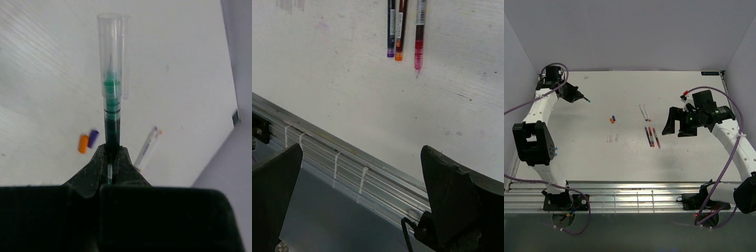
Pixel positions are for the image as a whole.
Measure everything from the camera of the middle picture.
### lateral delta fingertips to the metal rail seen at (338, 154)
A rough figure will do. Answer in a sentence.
The left-right offset of the metal rail seen at (338, 154) with respect to the end effector is 6 cm to the left.

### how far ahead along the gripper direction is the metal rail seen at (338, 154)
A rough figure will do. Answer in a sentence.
The metal rail seen at (338, 154) lies ahead of the gripper tips, along the gripper axis, by 15 cm.

